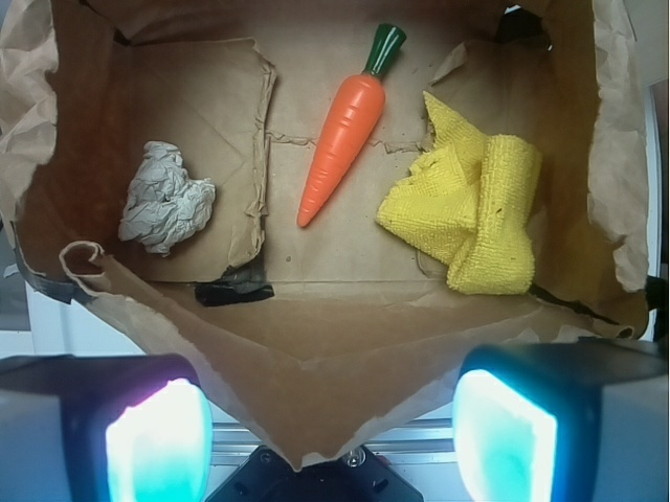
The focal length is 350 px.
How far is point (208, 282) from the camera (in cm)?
21.4
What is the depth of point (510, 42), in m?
0.196
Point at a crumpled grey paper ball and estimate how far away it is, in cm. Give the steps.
Position in the image: (165, 198)
Opposite edges: (149, 252), (183, 167)
Size in the image = sqrt((183 - 149)^2 + (252 - 167)^2) = 92 px
Real size: about 5.4 cm
Distance = focal length * real size / size in the image = 350 * 5.4 / 92 = 20.5 cm
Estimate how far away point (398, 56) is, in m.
0.204
